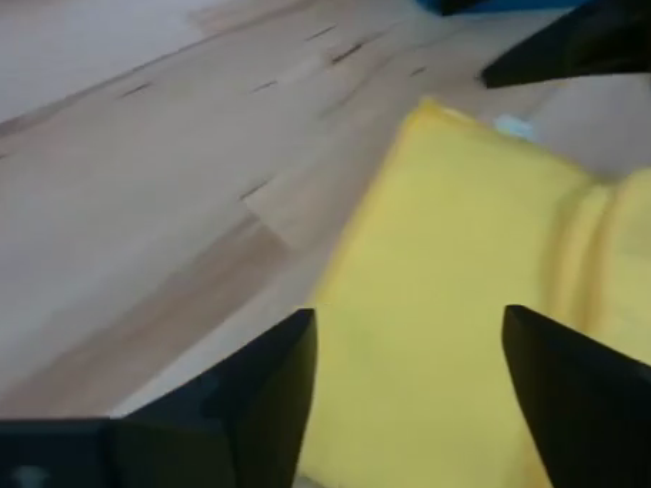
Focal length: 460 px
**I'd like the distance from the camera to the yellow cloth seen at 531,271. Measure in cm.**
~20.4 cm

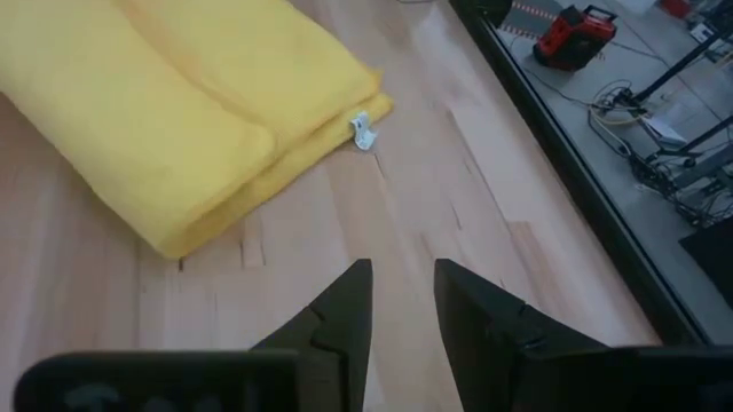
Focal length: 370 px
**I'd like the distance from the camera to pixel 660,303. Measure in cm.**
~26.7 cm

